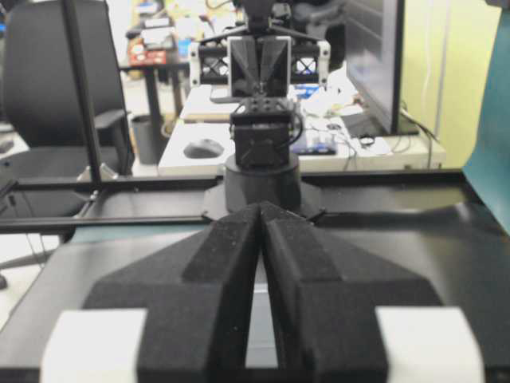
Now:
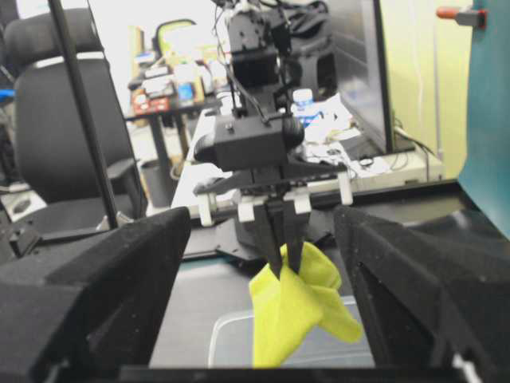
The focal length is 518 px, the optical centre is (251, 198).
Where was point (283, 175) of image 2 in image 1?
moved
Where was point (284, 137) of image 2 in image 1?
moved
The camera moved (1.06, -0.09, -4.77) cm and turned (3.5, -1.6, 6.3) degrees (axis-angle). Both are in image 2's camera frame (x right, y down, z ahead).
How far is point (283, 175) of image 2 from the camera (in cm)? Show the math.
In image 1: it moved, so can't triangulate
Estimated depth ≈ 47.1 cm
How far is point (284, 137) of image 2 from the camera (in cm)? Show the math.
In image 1: it moved, so can't triangulate
Estimated depth ≈ 45.7 cm
